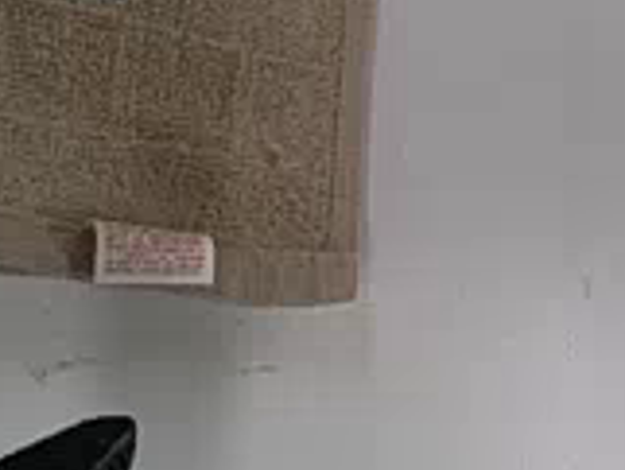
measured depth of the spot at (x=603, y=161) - 27.8 centimeters
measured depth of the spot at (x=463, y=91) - 26.5 centimeters
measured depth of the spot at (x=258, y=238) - 23.2 centimeters
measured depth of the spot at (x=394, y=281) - 25.5 centimeters
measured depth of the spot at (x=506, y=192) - 26.7 centimeters
